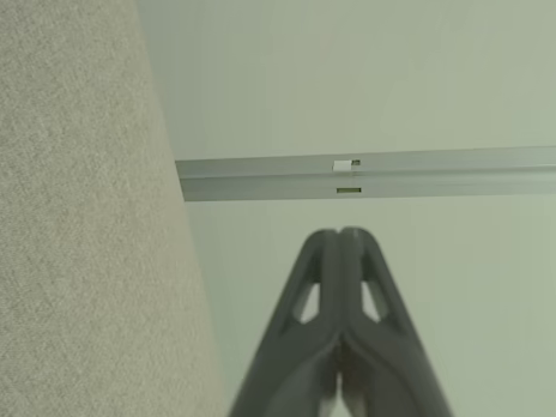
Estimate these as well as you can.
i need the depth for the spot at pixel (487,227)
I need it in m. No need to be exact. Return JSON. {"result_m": 0.79}
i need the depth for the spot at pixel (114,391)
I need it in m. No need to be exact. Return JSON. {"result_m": 0.32}
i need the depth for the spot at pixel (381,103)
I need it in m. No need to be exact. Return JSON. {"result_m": 0.71}
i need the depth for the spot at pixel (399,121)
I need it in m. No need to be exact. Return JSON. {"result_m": 0.72}
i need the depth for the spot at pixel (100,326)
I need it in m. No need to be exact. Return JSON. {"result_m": 0.31}
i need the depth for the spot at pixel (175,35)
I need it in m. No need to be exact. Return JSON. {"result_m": 0.70}
